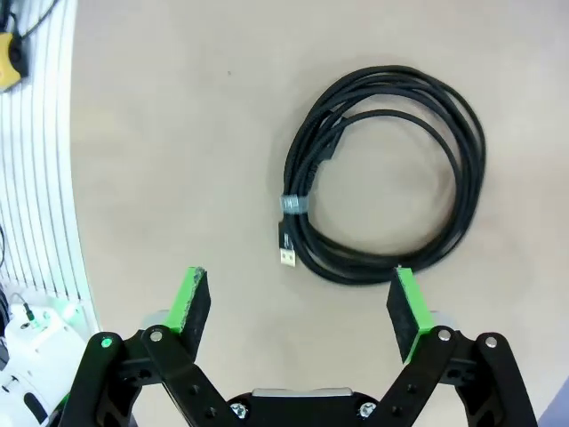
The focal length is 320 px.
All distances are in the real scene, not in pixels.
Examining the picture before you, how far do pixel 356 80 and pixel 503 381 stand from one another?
185mm

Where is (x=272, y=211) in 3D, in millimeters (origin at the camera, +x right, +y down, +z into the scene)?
(-10, -8, 232)

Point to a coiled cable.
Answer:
(387, 173)

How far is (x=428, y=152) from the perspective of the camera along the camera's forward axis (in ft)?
0.686

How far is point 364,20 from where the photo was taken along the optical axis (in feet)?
0.596

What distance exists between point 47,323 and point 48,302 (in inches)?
1.49

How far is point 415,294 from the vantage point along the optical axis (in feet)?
0.390

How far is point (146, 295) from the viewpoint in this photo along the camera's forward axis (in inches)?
10.47

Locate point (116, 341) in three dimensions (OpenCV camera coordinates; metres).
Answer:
(-0.056, 0.040, 0.091)

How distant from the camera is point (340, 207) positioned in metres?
0.227

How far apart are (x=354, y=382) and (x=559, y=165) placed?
0.915 ft

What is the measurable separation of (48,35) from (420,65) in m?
0.490

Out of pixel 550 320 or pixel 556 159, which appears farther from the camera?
pixel 550 320

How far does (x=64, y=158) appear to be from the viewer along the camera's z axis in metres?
0.379

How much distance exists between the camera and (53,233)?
421mm

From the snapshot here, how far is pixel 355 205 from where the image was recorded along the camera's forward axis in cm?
22.6

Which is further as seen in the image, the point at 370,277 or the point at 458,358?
the point at 370,277

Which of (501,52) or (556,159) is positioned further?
(556,159)
